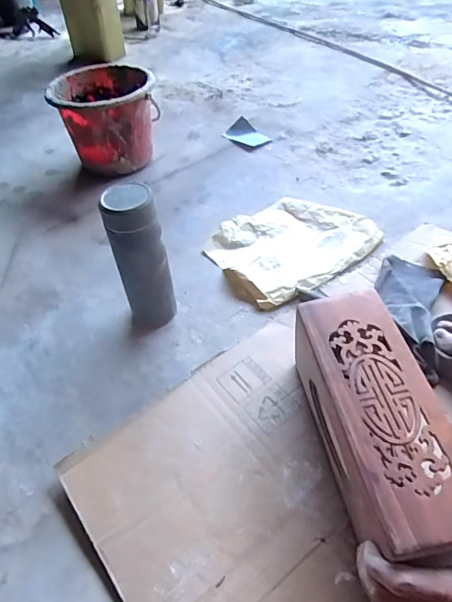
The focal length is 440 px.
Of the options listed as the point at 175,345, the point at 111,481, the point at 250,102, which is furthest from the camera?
the point at 250,102

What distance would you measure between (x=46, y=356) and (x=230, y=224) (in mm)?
375

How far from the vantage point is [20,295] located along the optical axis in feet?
2.37

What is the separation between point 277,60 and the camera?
1376 mm

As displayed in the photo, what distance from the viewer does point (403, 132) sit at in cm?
102.6

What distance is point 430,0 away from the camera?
65.49 inches

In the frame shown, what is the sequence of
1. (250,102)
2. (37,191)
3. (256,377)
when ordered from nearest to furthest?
1. (256,377)
2. (37,191)
3. (250,102)

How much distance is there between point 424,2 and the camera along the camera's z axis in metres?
1.65

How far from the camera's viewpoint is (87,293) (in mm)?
712

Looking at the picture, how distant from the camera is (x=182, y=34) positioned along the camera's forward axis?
1.53m

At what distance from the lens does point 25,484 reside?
0.52 metres

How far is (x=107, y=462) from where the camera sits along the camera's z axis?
506 millimetres

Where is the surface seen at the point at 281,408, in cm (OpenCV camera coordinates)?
(6.8, 13.3, 55.0)

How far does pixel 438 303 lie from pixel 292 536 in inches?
15.18

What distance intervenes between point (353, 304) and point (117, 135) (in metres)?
0.62

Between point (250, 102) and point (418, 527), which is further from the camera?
point (250, 102)

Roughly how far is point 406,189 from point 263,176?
0.934ft

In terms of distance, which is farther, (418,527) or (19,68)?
(19,68)

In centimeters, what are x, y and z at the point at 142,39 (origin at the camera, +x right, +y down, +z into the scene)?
(-29.0, -90.8, 154.2)

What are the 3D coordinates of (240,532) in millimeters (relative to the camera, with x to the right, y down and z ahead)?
(16, 241, 462)

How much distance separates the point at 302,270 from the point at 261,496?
360mm

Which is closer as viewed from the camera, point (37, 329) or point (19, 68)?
point (37, 329)

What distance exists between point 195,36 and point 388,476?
1571 millimetres
